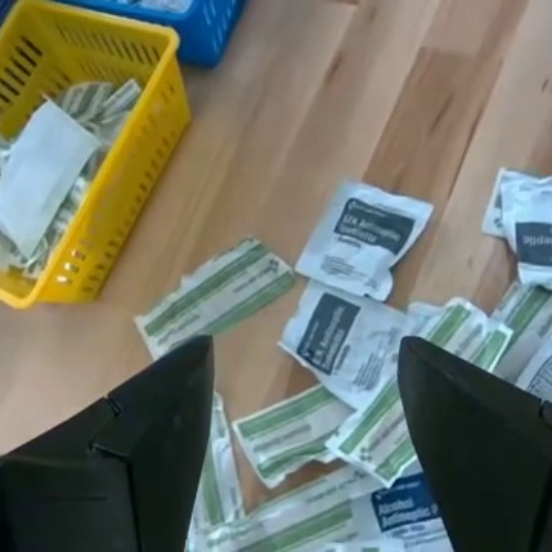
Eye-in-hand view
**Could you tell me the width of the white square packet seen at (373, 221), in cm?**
4.5 cm

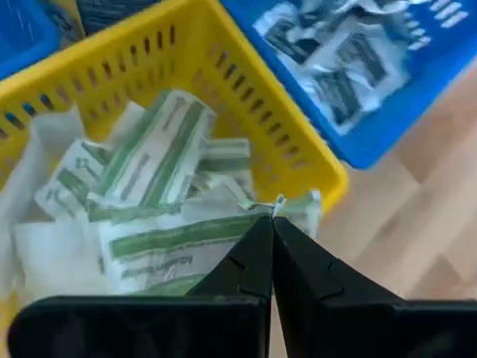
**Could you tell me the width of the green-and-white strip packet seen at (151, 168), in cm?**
3.3 cm

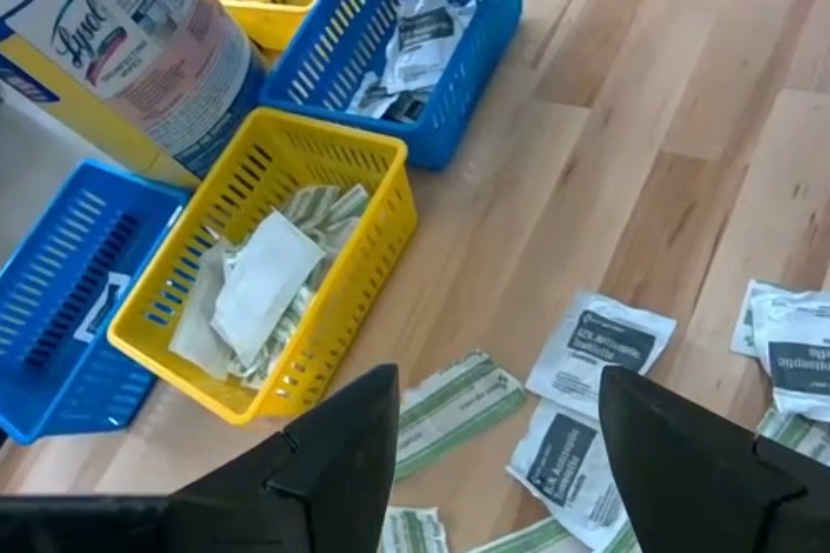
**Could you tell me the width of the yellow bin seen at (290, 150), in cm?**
11.5 cm

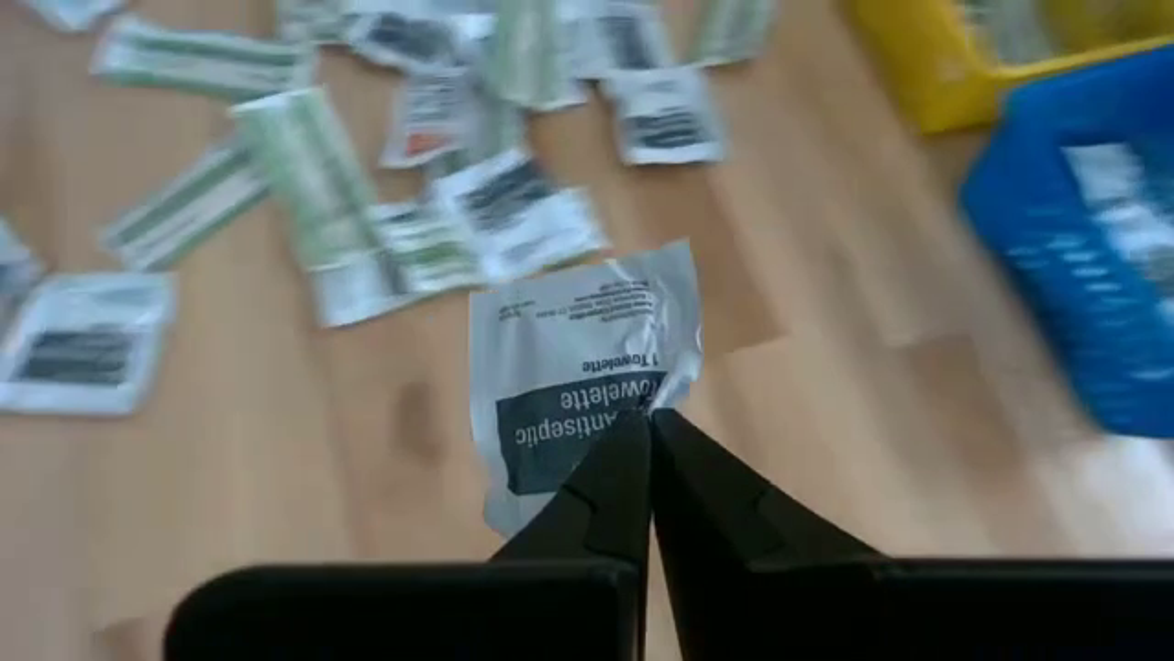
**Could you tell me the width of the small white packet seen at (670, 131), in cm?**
4.9 cm

